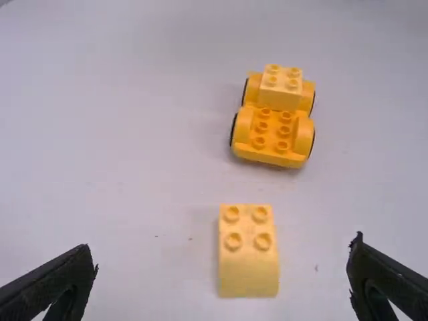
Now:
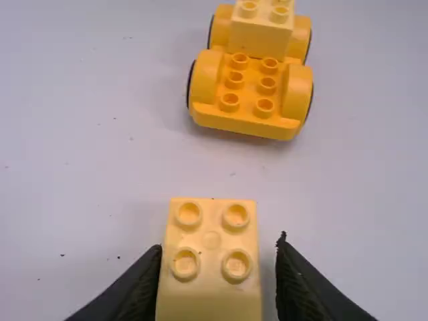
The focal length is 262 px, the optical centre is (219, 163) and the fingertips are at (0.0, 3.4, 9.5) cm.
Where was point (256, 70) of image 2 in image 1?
[276, 120]
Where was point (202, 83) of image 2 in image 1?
[241, 130]
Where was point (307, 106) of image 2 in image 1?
[311, 146]
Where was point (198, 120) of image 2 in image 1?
[238, 154]
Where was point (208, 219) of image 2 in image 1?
[244, 215]
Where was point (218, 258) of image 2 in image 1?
[252, 238]
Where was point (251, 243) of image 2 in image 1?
[271, 228]
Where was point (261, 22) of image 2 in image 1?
[280, 89]
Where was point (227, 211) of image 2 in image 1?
[255, 211]
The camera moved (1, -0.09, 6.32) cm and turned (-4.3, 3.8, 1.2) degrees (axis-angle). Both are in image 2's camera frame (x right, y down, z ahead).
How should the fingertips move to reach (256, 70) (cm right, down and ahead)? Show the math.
In image 1: (276, 120)
Lens distortion: small
Without the rotation = (276, 120) rotated by (4.3, -3.8, -1.2) degrees = (258, 99)
Shift in y = 99 − 70 = 29 px
Pixels from centre = 99 − 163 = -64 px
Depth = (focal length × move down − pixels from centre × move ahead) ÷ shift = (262 × (-0.09) − (-64) × 6.32) ÷ 29 = (-23.58 − (-404.48)) ÷ 29 = 380.9 ÷ 29 = 13.1 cm
Right of the camera = (x − centre x) × depth ÷ focal length = (256 − 219) × 13.1 ÷ 262 = 1.8 cm
Down from the camera = (y − centre y) × depth ÷ focal length = (70 − 163) × 13.1 ÷ 262 = -4.6 cm
Offset = (right, down, depth) − fingertips = (1.8, -4.6, 13.1) − (0.0, 3.4, 9.5) = (1.8, -8.0, 3.6) cm
Between the fingers? no
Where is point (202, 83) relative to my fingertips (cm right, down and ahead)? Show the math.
In image 1: (241, 130)
Lens distortion: small
Without the rotation = (241, 130) rotated by (4.3, -3.8, -1.2) degrees = (223, 110)
Shift in y = 110 − 83 = 27 px
Pixels from centre = 110 − 163 = -53 px
Depth = (focal length × move down − pixels from centre × move ahead) ÷ shift = (262 × (-0.09) − (-53) × 6.32) ÷ 27 = (-23.58 − (-334.96)) ÷ 27 = 311.38 ÷ 27 = 11.5 cm
Right of the camera = (x − centre x) × depth ÷ focal length = (202 − 219) × 11.5 ÷ 262 = -0.7 cm
Down from the camera = (y − centre y) × depth ÷ focal length = (83 − 163) × 11.5 ÷ 262 = -3.5 cm
Offset = (right, down, depth) − fingertips = (-0.7, -3.5, 11.5) − (0.0, 3.4, 9.5) = (-0.7, -6.9, 2.0) cm
Between the fingers? no
